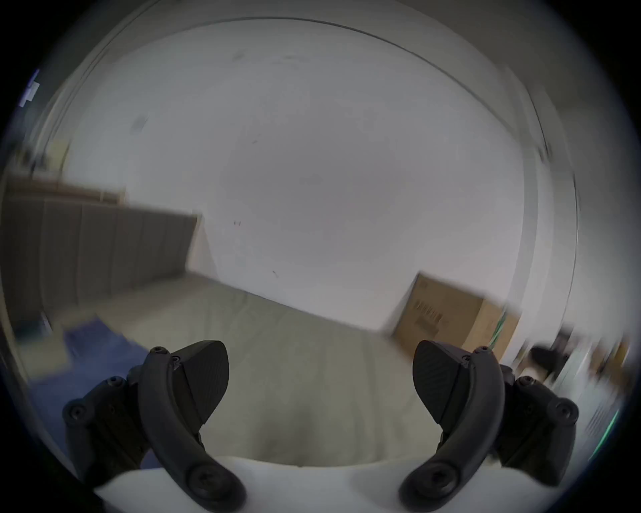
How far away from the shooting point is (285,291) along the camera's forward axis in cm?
115.0

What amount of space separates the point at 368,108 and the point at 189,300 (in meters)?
1.602

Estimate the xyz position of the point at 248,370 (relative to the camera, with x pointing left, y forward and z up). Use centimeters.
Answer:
(21.5, 47.5, -33.5)

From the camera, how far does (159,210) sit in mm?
625

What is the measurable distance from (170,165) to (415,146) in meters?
1.786

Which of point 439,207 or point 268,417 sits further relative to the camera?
point 439,207

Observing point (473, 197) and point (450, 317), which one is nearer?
point (450, 317)

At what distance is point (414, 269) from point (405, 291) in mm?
161

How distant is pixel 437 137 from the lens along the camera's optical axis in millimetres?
1111

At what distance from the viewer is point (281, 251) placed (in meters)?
1.125

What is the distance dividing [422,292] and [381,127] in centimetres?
117.1

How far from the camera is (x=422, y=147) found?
1.115 m

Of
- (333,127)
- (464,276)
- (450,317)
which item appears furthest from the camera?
(464,276)

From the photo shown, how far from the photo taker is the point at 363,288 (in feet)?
3.902

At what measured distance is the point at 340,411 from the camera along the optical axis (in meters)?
0.432

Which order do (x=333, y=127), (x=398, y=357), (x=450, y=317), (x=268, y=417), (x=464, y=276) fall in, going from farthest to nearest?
1. (x=464, y=276)
2. (x=333, y=127)
3. (x=398, y=357)
4. (x=450, y=317)
5. (x=268, y=417)

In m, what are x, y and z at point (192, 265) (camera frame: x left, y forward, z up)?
(0.860, 1.085, -0.055)

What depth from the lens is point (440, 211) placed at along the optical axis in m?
1.175

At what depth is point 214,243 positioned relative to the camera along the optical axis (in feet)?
3.563

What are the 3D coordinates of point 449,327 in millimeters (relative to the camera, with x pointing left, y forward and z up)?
(-667, 792, -362)

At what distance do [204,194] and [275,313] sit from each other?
2.879 feet

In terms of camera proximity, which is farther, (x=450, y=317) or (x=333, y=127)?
(x=333, y=127)

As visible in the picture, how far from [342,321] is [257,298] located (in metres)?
0.565
